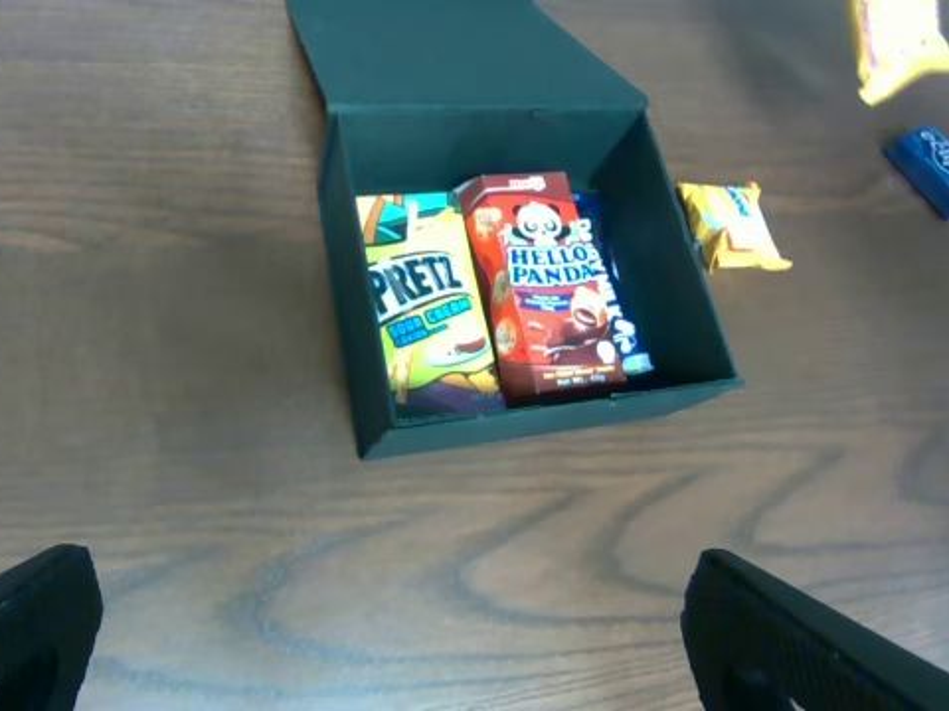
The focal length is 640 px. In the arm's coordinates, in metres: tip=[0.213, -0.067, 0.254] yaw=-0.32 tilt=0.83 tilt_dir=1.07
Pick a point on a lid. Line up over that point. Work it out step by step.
Lid: pixel (402, 52)
Spot straight below the gripper: (286, 591)
Gap right in the image ≈ 0.050 m
Gap up in the image ≈ 0.326 m
Image right, in the arm's axes = (cos(yaw), sin(yaw)) = (cos(-0.32), sin(-0.32)) = (0.949, -0.315)
Image up, in the arm's axes = (-sin(yaw), cos(yaw)) = (0.315, 0.949)
Move = gap right * image right + gap up * image up = 0.050 * (0.949, -0.315) + 0.326 * (0.315, 0.949) = (0.150, 0.294) m
Goal = tip + move = (0.213, -0.067) + (0.150, 0.294) = (0.363, 0.227) m
Distance to move = sqrt(0.150^2 + 0.294^2) = 0.330 m
Lined up already (within 0.02 m)? 0.330 >= 0.02, so no
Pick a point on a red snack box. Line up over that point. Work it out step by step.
Red snack box: pixel (546, 287)
Spot straight below the gripper: (286, 591)
Gap right in the image ≈ 0.136 m
Gap up in the image ≈ 0.167 m
Image right, in the arm's axes = (cos(yaw), sin(yaw)) = (cos(-0.32), sin(-0.32)) = (0.949, -0.315)
Image up, in the arm's axes = (-sin(yaw), cos(yaw)) = (0.315, 0.949)
Move = gap right * image right + gap up * image up = 0.136 * (0.949, -0.315) + 0.167 * (0.315, 0.949) = (0.182, 0.116) m
Goal = tip + move = (0.213, -0.067) + (0.182, 0.116) = (0.395, 0.049) m
Distance to move = sqrt(0.182^2 + 0.116^2) = 0.216 m
Lined up already (within 0.02 m)? 0.216 >= 0.02, so no
